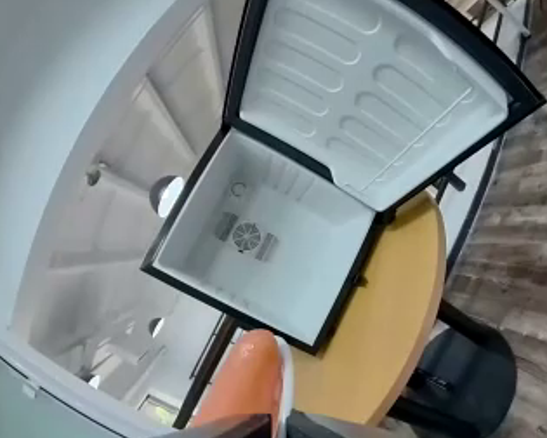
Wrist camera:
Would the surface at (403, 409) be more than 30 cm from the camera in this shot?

Yes

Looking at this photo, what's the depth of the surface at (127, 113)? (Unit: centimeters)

266.7 cm

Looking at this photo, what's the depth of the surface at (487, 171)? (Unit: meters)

1.211 m

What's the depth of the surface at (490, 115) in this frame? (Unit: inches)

10.9 in

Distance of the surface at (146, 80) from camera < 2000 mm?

No

